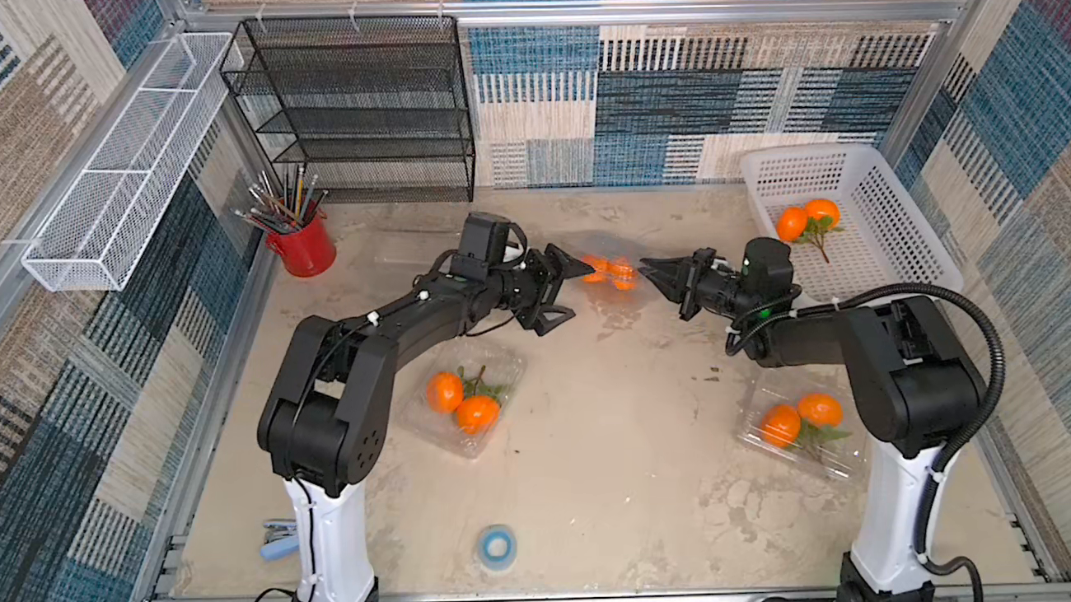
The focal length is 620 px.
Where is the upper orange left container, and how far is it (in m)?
(445, 387), 0.899 m
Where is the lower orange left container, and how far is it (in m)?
(475, 414), 0.880 m
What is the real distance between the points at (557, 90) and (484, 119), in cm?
14.6
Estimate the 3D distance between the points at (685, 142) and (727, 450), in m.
0.576
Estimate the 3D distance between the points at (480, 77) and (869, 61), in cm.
66.4
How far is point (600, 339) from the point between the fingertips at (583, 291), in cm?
12.0
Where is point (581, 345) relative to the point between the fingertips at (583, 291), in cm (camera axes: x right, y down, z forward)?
0.0, 9.2, 7.9
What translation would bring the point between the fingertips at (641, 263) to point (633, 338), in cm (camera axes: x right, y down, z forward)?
-0.3, 12.4, 6.3
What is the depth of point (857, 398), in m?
0.596
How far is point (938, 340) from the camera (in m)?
0.574
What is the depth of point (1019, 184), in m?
0.881
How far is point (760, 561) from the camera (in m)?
0.811
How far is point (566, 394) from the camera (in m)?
0.947
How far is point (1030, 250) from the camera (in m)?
0.868
